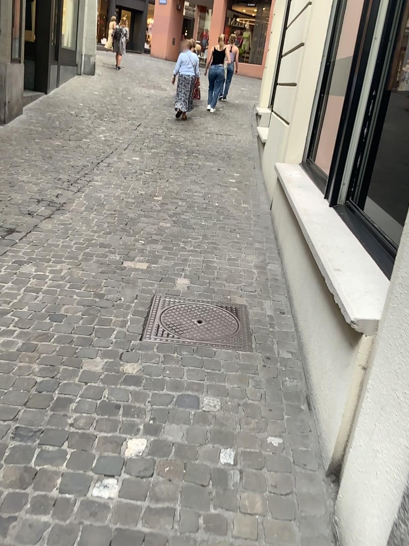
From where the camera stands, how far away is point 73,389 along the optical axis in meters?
2.32

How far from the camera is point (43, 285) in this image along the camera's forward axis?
10.8 ft

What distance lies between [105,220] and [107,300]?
1538 millimetres

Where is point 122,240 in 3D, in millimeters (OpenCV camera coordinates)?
(-644, -257, 4168)

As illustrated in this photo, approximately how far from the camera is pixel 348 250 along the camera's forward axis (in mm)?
2435

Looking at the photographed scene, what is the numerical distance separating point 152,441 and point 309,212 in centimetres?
170

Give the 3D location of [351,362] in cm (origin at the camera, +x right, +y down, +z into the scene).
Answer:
(56, 34, 202)

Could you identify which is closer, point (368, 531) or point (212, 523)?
point (368, 531)

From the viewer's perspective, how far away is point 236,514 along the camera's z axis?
5.89 ft

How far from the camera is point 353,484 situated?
5.55 feet

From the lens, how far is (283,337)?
2.98 metres

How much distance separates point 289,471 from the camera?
200 cm

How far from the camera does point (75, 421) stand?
2123mm

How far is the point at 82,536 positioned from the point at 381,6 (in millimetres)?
3094

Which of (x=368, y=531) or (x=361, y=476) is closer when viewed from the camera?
(x=368, y=531)

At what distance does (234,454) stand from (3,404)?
0.95 m

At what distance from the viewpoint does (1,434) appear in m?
2.01

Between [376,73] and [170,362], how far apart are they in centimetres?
210

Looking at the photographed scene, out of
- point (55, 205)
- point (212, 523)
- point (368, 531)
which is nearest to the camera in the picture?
point (368, 531)

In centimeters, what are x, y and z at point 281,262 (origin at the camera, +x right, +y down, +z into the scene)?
(58, -8, 394)

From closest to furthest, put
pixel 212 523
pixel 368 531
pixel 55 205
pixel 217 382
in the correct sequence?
pixel 368 531, pixel 212 523, pixel 217 382, pixel 55 205

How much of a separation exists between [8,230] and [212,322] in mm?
1966
